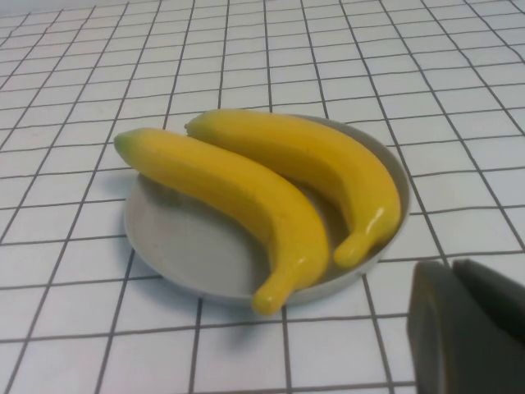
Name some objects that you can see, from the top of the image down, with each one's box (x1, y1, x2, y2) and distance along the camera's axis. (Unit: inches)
1. yellow banana: [186, 109, 401, 268]; 12.6 in
2. gray plate: [125, 117, 411, 305]; 12.8 in
3. yellow banana: [114, 128, 330, 315]; 10.8 in

